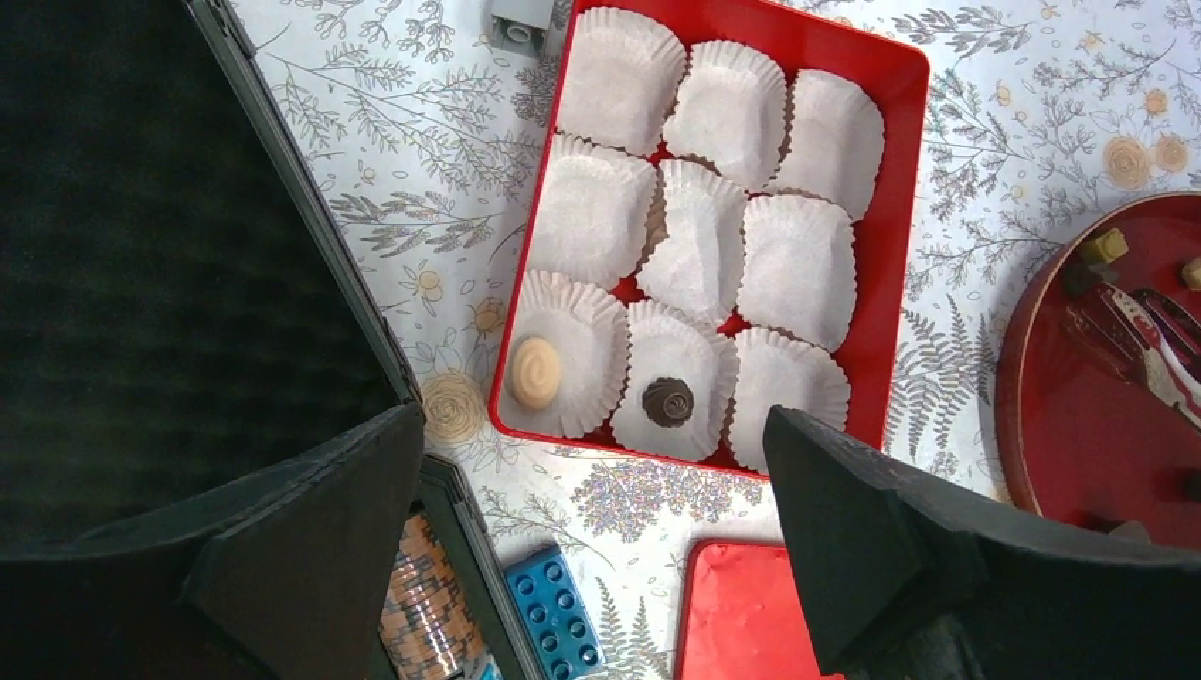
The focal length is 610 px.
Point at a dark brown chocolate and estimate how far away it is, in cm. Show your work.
Pixel: (669, 395)
Edge pixels: (642, 402), (693, 402)
Size in pixels = 693 - 642 = 51 px
True size ~ 2.8 cm
Distance from the camera = focal length * true size / size in pixels = 610 * 2.8 / 51 = 33.5 cm
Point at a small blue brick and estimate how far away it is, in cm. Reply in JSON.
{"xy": [540, 581], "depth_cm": 31.7}
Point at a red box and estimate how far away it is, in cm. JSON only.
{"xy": [798, 38], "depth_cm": 34.7}
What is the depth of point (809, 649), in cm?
35.9
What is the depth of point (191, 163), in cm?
20.0
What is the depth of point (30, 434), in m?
0.23
